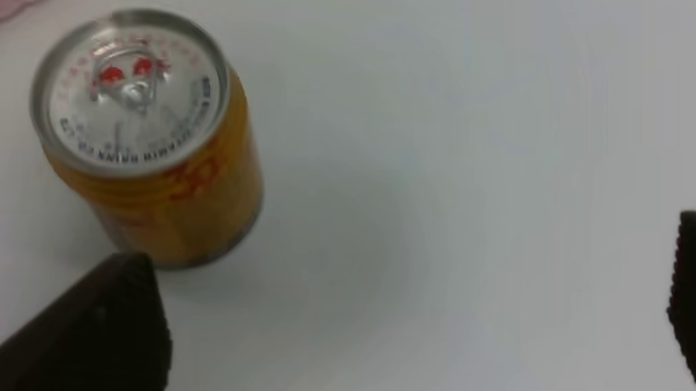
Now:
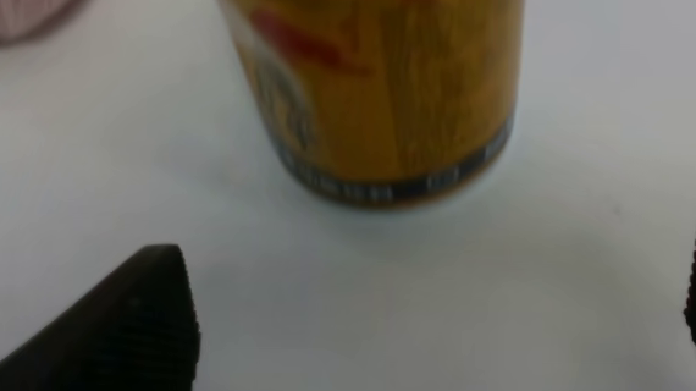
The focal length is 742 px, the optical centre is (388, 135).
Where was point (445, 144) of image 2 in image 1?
[215, 239]
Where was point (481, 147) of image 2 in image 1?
[239, 230]
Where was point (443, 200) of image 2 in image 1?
[221, 258]
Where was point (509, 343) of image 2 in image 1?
[260, 343]
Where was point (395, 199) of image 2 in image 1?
[189, 265]
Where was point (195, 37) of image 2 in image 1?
[39, 147]
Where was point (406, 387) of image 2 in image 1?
[202, 377]
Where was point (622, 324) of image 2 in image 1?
[322, 324]
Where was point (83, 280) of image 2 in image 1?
out of view
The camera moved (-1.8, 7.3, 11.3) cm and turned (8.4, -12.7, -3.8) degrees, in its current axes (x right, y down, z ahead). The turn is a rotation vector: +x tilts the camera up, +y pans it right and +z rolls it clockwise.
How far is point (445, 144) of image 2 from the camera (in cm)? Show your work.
Same point in image 1: (215, 239)
Lens distortion: small
With the camera's turn undone = (215, 239) rotated by (-8.4, 12.7, 3.8) degrees = (370, 342)
Shift in y = 342 − 144 = 198 px
Pixels from centre = 342 − 135 = 207 px
Depth = (focal length × move down − pixels from centre × move ahead) / shift = (742 × 7.3 − 207 × 11.3) / 198 = (5416.6 − 2339.1) / 198 = 3077.5 / 198 = 15.5 cm
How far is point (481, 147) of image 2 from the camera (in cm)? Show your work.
Same point in image 1: (239, 230)
Lens distortion: small
With the camera's turn undone = (239, 230) rotated by (-8.4, 12.7, 3.8) degrees = (394, 336)
Shift in y = 336 − 147 = 189 px
Pixels from centre = 336 − 135 = 201 px
Depth = (focal length × move down − pixels from centre × move ahead) / shift = (742 × 7.3 − 201 × 11.3) / 189 = (5416.6 − 2271.3) / 189 = 3145.3 / 189 = 16.6 cm
